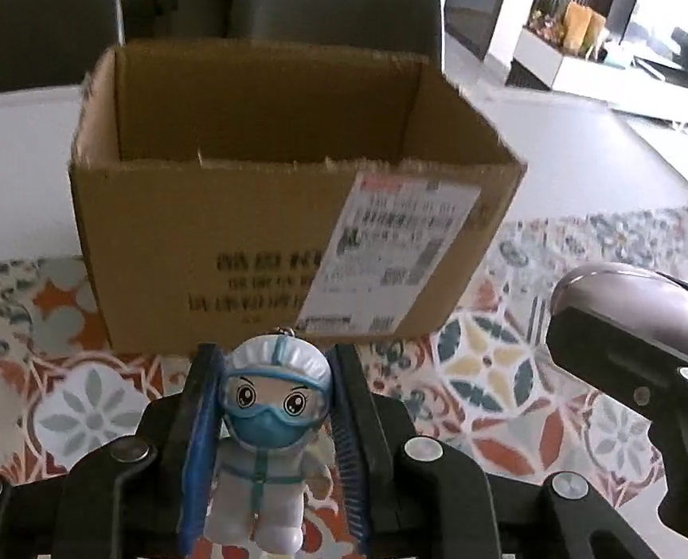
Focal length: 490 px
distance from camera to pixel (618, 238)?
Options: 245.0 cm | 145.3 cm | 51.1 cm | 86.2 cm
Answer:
51.1 cm
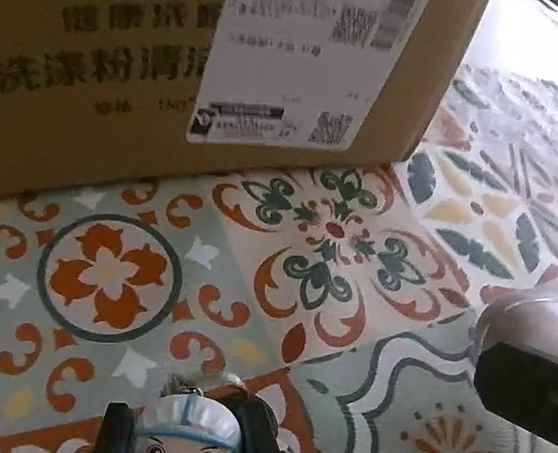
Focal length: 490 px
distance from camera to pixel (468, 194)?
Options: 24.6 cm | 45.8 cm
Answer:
24.6 cm
